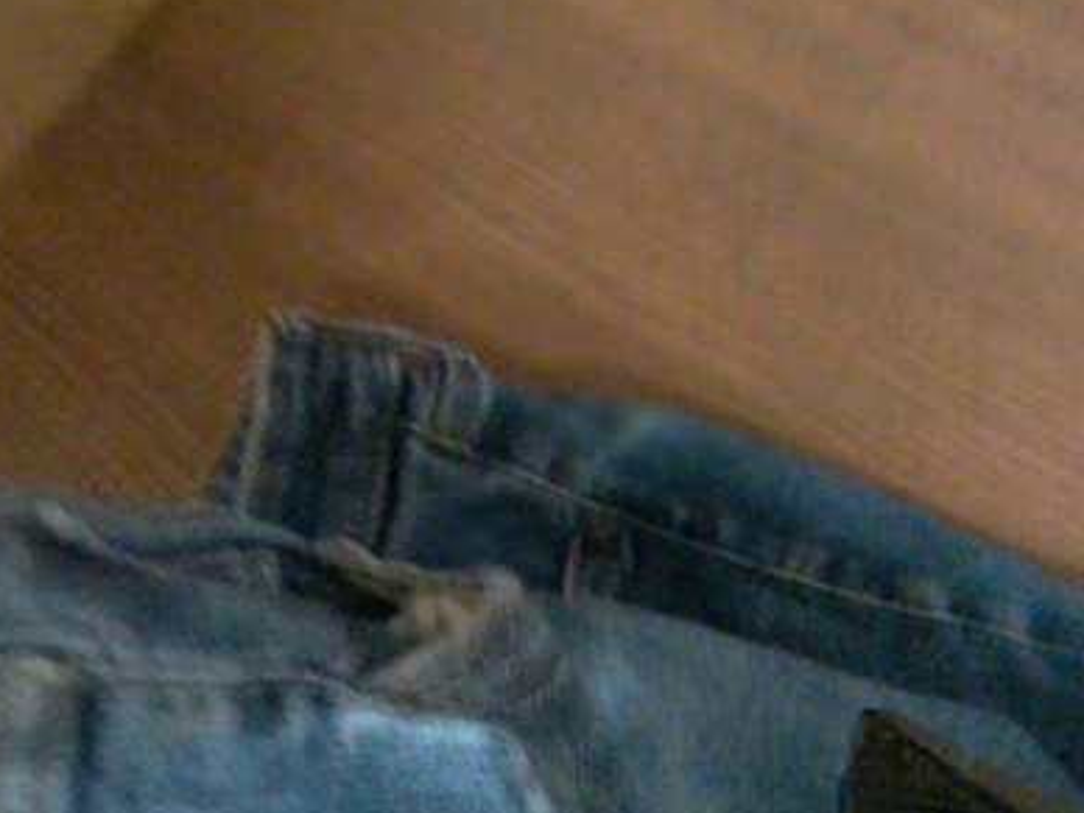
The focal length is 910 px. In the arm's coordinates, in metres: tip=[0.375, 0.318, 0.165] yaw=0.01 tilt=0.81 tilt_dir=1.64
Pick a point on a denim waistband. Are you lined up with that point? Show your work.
Denim waistband: at (635, 507)
Going straight down, the gripper lands at: (452, 773)
Offset right in the picture ≈ 0.055 m
Offset up in the picture ≈ 0.075 m
Picture right, in the arm's axes = (cos(yaw), sin(yaw)) = (cos(0.01), sin(0.01)) = (1.000, 0.010)
Picture up, in the arm's axes = (-sin(yaw), cos(yaw)) = (-0.010, 1.000)
Move = offset right × picture right + offset up × picture up = 0.055 × (1.000, 0.010) + 0.075 × (-0.010, 1.000) = (0.054, 0.076) m
New position = tip + move = (0.375, 0.318) + (0.054, 0.076) = (0.429, 0.394) m
Length of the move = √(0.054² + 0.076²) = 0.093 m
Lined up (within 0.02 m)? 0.093 ≥ 0.02, so no
